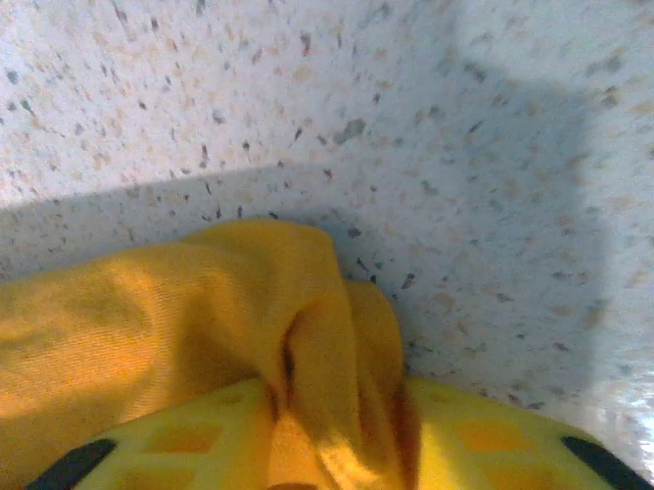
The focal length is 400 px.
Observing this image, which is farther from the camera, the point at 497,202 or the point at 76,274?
the point at 76,274

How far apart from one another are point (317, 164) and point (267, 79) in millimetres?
22

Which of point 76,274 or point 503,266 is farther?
point 76,274

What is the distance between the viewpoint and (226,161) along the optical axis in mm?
96

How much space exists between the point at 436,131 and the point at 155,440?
0.246 ft

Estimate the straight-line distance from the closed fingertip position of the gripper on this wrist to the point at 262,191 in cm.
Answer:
5.1

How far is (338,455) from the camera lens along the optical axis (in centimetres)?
7.8

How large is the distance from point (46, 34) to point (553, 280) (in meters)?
0.140

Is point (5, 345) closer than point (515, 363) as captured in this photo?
No

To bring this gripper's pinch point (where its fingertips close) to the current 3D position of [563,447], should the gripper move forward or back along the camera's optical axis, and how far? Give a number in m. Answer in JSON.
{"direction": "back", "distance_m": 0.033}

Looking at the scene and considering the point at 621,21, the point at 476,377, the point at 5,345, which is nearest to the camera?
the point at 621,21

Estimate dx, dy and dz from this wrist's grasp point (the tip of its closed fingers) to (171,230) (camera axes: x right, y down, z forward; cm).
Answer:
(-4.4, -4.0, 1.4)

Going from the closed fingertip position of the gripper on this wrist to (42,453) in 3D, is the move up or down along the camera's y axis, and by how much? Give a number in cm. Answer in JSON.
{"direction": "down", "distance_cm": 2.3}

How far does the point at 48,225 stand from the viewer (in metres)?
0.126

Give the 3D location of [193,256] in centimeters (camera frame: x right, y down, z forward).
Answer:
(-3.0, 0.2, 8.8)

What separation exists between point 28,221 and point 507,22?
146mm

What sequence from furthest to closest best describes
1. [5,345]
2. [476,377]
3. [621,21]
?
[5,345], [476,377], [621,21]

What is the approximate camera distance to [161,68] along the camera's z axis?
9.7 cm

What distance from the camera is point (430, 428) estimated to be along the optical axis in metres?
0.069

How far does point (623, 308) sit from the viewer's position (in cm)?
7.1

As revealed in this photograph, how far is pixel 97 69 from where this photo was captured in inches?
4.13

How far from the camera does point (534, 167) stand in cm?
7.2

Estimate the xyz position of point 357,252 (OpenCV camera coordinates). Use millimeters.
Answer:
(6, 1, 89)

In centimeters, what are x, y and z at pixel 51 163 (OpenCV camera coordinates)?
(-8.4, -2.6, 11.9)

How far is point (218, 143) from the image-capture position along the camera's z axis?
9.6cm

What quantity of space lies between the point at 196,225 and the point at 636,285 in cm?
9.5

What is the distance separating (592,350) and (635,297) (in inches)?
0.49
